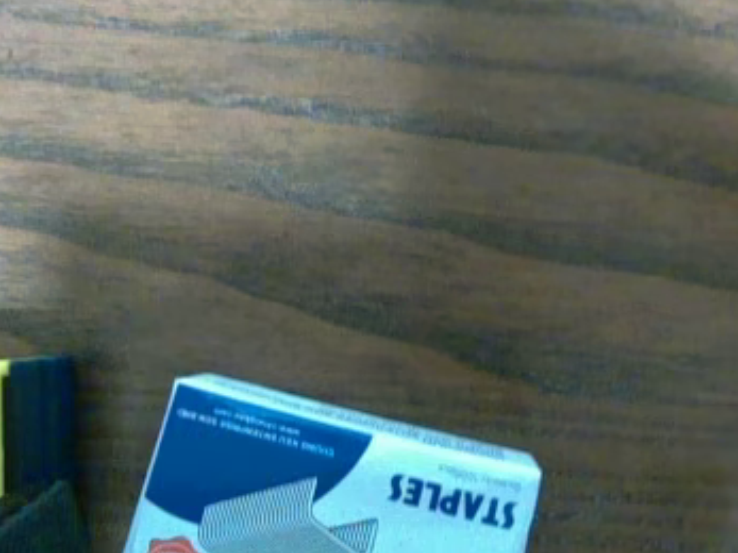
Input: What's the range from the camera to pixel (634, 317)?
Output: 10.2 cm.
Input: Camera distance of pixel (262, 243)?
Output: 10.9 cm.
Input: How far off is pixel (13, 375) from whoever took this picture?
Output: 9.7 cm.
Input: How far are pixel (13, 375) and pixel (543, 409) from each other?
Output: 7.5 cm.
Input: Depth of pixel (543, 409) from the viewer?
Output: 10.3 cm.
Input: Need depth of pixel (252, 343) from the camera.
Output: 10.8 cm.
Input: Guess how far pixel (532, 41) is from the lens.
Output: 10.6 cm.
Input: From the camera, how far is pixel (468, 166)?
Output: 10.6 cm.
